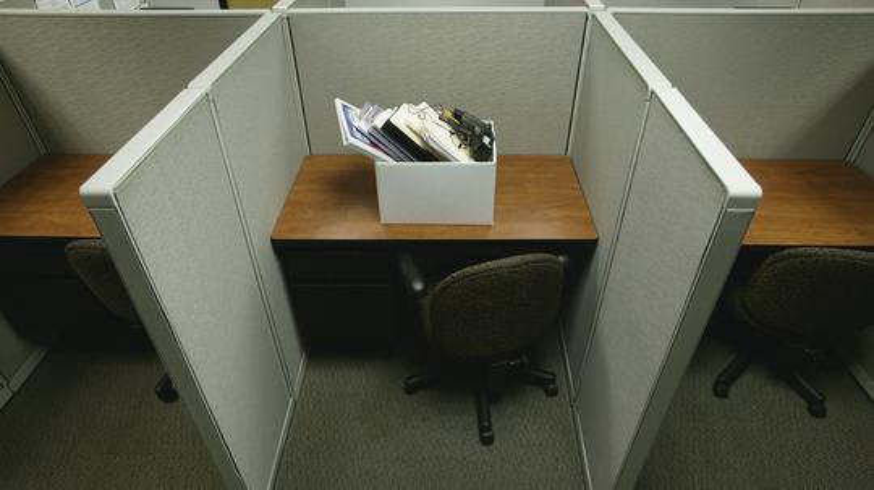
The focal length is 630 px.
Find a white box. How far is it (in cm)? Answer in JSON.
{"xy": [437, 191], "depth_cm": 223.2}
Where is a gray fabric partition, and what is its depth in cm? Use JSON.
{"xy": [263, 157], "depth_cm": 220.1}
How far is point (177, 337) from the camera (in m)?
1.633
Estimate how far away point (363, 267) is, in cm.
241.8
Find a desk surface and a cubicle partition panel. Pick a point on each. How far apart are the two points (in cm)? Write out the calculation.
Desk surface: pixel (356, 204), depth ≈ 245.1 cm
Cubicle partition panel: pixel (606, 156), depth ≈ 215.4 cm
Difference across the image ≈ 89.9 cm
Depth difference = 245.1 - 215.4 = 29.7 cm
Total distance = √(difference across the image² + depth difference²) = √(89.9² + 29.7²) = 94.7 cm
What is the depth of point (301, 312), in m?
2.598
